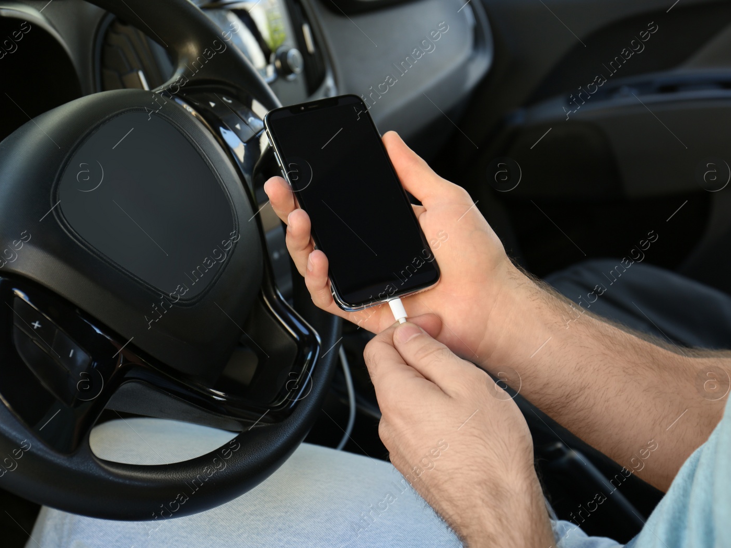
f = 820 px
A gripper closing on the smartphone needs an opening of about 0.07 m.
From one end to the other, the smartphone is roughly 0.15 m.
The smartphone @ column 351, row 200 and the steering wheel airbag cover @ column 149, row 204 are 0.13 m apart.
